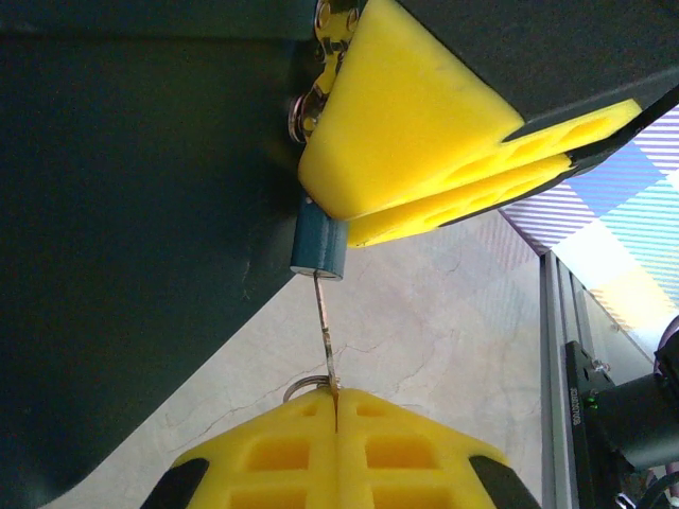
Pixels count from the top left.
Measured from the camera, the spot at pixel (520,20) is 6.9 cm away.
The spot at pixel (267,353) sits 18.9 cm from the camera.
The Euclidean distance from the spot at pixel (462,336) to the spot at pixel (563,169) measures 22.0 cm.
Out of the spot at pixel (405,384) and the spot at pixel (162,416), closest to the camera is the spot at pixel (162,416).
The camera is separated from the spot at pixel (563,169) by 10.9 cm.
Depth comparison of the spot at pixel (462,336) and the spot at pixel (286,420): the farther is the spot at pixel (462,336).
